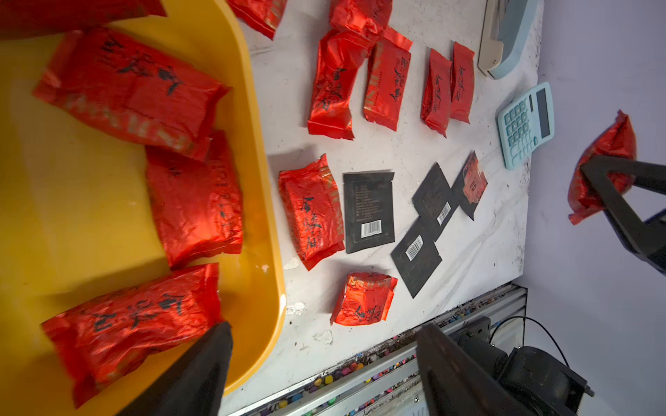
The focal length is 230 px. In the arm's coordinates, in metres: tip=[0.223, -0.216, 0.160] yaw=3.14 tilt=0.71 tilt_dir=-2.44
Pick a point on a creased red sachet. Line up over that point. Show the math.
Creased red sachet: pixel (366, 296)
Spot straight below the gripper: (245, 262)
Gap right in the image ≈ 0.130 m
Gap up in the image ≈ -0.054 m
Image right, in the arm's axes = (cos(yaw), sin(yaw)) = (cos(3.14), sin(3.14)) = (-1.000, 0.002)
Image up, in the arm's axes = (-sin(yaw), cos(yaw)) = (-0.002, -1.000)
Move = gap right · image right + gap up · image up = 0.130 · (-1.000, 0.002) + (-0.054) · (-0.002, -1.000) = (-0.130, 0.054) m
New position = tip + move = (0.223, -0.216) + (-0.130, 0.054) = (0.093, -0.162) m
Length of the move = √((-0.130)² + 0.054²) = 0.141 m
Lined up before moving (within 0.02 m)? 0.141 ≥ 0.02, so no
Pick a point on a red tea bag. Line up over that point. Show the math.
Red tea bag: pixel (308, 188)
Spot straight below the gripper: (245, 262)
Gap right in the image ≈ 0.057 m
Gap up in the image ≈ 0.061 m
Image right, in the arm's axes = (cos(yaw), sin(yaw)) = (cos(3.14), sin(3.14)) = (-1.000, 0.002)
Image up, in the arm's axes = (-sin(yaw), cos(yaw)) = (-0.002, -1.000)
Move = gap right · image right + gap up · image up = 0.057 · (-1.000, 0.002) + 0.061 · (-0.002, -1.000) = (-0.057, -0.061) m
New position = tip + move = (0.223, -0.216) + (-0.057, -0.061) = (0.166, -0.277) m
Length of the move = √((-0.057)² + (-0.061)²) = 0.083 m
Lined up before moving (within 0.02 m)? 0.083 ≥ 0.02, so no
